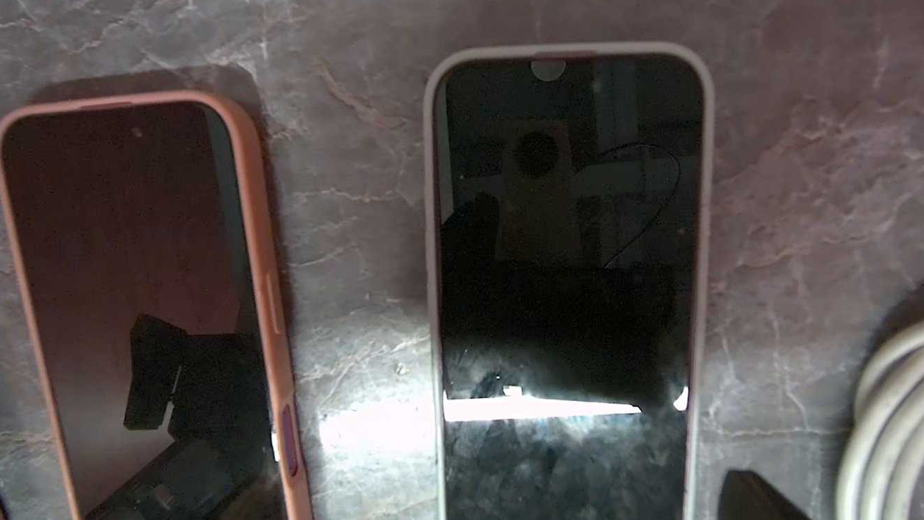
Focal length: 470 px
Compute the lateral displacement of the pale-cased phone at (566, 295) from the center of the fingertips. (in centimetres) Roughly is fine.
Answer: 2 right
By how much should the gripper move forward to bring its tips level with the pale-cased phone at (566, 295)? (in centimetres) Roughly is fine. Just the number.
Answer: 5
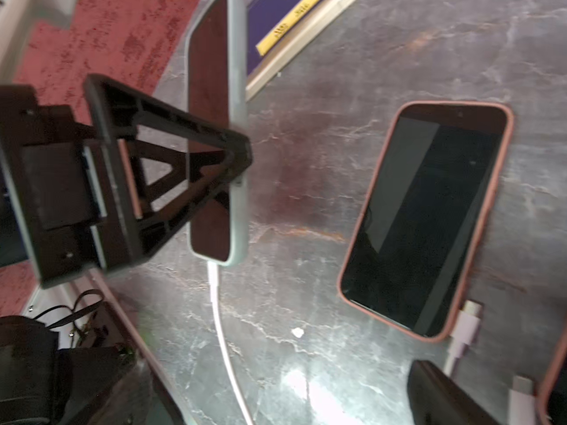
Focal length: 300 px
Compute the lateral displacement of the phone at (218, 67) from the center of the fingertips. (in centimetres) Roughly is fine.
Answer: 4 left
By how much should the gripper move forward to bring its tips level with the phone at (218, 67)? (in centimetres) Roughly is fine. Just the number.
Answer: 14
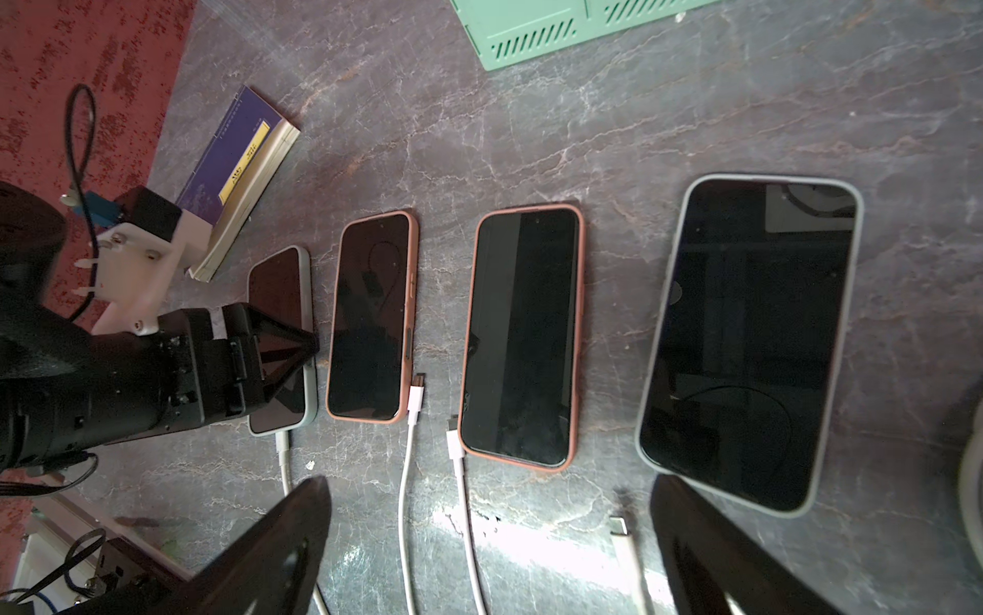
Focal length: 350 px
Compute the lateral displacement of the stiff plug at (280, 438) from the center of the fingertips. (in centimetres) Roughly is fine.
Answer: 17 left
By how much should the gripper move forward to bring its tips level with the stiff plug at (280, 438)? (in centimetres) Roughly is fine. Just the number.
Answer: 15
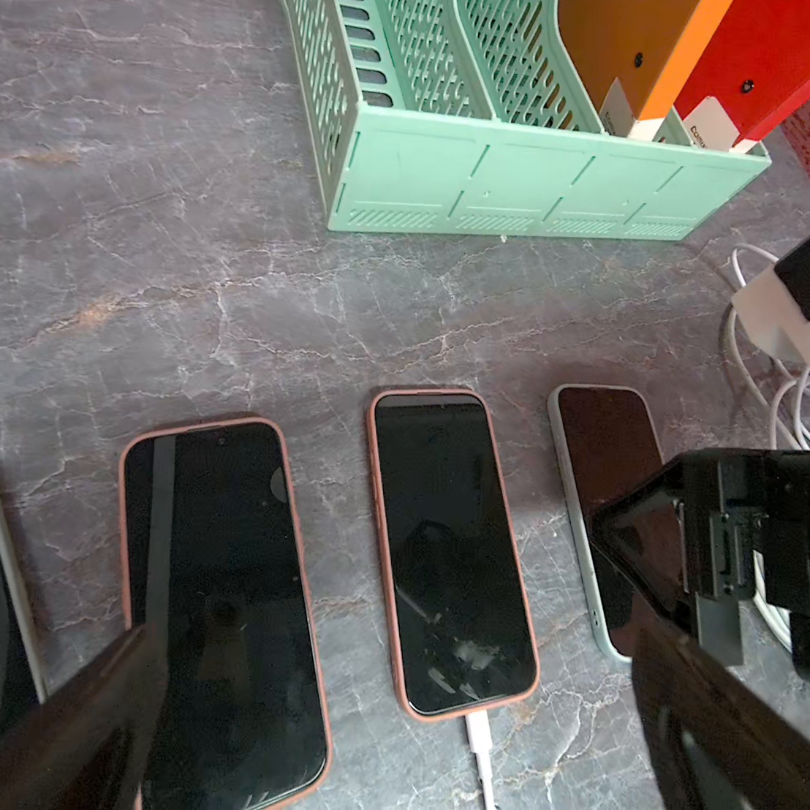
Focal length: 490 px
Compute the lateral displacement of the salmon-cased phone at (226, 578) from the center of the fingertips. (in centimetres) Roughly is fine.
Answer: 8 left
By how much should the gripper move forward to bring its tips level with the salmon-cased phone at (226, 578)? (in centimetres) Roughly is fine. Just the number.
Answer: 9
